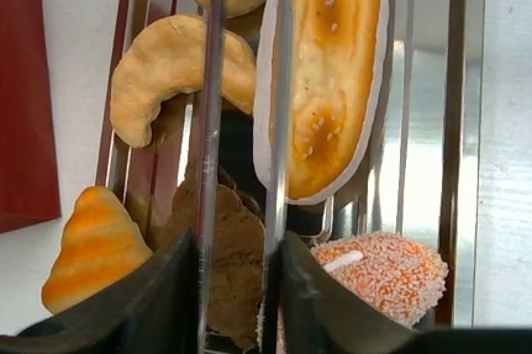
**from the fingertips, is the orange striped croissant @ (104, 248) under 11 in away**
yes

